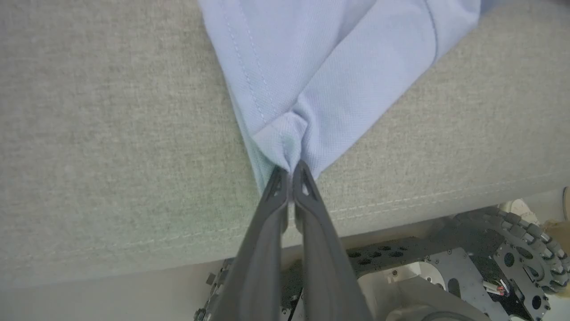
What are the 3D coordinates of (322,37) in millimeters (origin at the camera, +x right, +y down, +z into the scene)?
(21, -61, 116)

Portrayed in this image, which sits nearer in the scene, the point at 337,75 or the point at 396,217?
the point at 337,75

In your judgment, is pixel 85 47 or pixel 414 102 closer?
pixel 85 47

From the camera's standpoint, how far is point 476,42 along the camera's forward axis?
136 millimetres

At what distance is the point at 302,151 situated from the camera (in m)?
0.111

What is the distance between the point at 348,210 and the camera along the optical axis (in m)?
0.134

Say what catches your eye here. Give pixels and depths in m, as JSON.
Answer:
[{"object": "light blue cloth polo shirt", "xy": [338, 67], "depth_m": 0.115}]

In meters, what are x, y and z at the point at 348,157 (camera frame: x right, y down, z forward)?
(0.038, 0.003, 0.126)

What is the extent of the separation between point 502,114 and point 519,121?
1.7 cm

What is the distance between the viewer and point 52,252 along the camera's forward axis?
102 mm

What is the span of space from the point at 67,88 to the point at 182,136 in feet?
0.196

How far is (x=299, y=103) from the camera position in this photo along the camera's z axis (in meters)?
0.112

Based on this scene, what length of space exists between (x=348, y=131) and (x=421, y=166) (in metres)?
0.060

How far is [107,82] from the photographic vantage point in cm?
10.5

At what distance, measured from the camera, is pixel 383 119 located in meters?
0.128

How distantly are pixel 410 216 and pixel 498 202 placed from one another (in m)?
0.079

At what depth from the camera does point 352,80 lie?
4.52 inches
